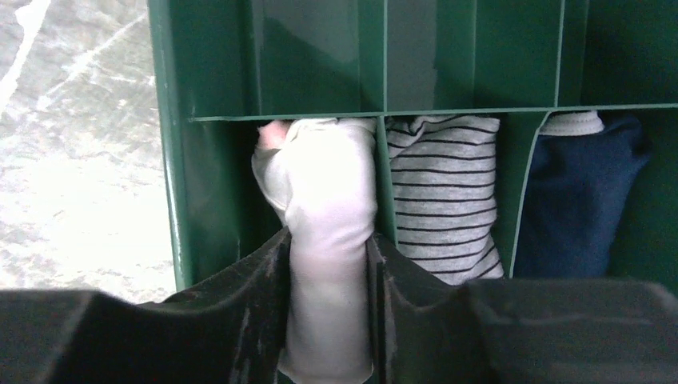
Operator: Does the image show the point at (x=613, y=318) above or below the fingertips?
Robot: below
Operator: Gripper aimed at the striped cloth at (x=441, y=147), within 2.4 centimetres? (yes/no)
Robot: no
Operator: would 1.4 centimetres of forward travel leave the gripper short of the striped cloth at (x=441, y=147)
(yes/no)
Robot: yes
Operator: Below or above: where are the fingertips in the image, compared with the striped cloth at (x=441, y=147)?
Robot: below
